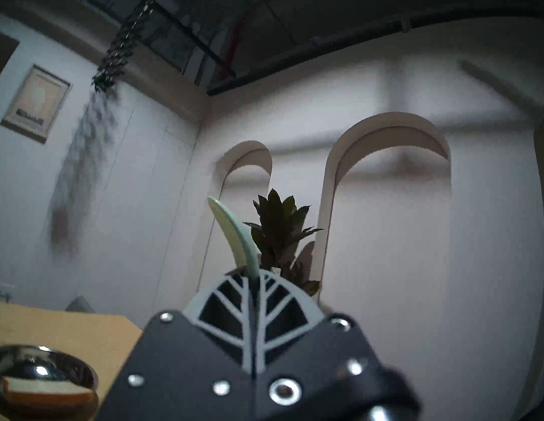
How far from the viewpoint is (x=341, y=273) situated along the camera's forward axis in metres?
1.713

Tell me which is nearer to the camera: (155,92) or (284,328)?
(284,328)

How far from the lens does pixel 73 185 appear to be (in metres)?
1.849

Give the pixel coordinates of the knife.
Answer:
(230, 229)

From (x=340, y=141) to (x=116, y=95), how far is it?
2.117m

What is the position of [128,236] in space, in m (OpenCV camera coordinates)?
(-1.407, 0.268, 2.264)

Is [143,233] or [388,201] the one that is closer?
[388,201]

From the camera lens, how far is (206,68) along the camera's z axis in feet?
13.186

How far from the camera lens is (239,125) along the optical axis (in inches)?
100.14

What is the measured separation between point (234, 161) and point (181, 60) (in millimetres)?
3036

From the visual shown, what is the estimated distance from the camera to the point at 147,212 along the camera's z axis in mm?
2422

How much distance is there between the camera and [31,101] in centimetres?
151.9

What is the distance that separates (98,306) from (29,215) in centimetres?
101.5

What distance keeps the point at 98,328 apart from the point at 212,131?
2.531m

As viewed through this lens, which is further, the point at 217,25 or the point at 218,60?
the point at 217,25

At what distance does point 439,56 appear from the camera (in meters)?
1.536

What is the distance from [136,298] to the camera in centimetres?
233.6

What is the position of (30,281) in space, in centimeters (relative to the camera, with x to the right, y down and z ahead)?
(-193.6, 59.1, 157.0)
